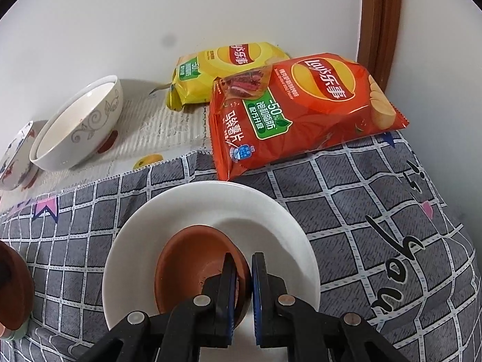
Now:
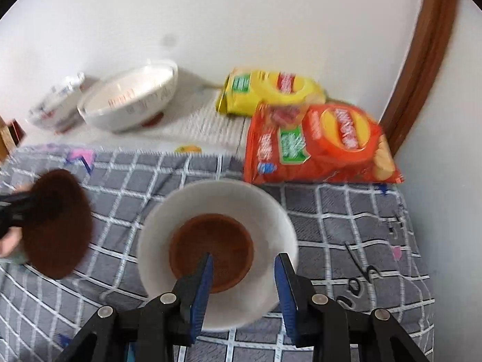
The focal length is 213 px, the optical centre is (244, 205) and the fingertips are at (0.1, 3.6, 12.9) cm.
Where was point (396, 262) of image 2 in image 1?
[432, 222]
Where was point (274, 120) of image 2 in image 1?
[234, 93]
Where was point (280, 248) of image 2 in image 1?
[286, 248]
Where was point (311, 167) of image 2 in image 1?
[298, 135]
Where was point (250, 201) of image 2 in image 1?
[231, 200]
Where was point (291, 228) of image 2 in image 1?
[294, 220]
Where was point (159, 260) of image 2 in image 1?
[145, 300]
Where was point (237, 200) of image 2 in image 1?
[216, 203]
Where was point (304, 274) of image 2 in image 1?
[328, 273]
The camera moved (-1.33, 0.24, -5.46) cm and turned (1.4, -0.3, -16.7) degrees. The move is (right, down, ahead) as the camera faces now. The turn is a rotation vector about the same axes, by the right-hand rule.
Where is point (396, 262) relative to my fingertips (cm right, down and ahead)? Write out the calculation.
Same point in image 1: (432, 222)
Lens distortion: too large to triangulate
Estimated depth ≈ 18.3 cm
Right of the camera ≈ 16.7 cm
Down from the camera ≈ 6.3 cm
From the fingertips = (right, down, depth) − fingertips = (16.7, 6.3, 18.3) − (0.1, 3.6, 12.9) = (16.6, 2.7, 5.4) cm
If I closed now, would that point be between the fingertips? no
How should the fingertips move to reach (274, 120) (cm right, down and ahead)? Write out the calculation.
Same point in image 1: (234, 93)
Lens distortion: too large to triangulate
Estimated depth ≈ 22.6 cm
Right of the camera ≈ 3.4 cm
Down from the camera ≈ -9.5 cm
From the fingertips = (right, down, depth) − fingertips = (3.4, -9.5, 22.6) − (0.1, 3.6, 12.9) = (3.3, -13.1, 9.7) cm
If I closed now, would that point be between the fingertips? no
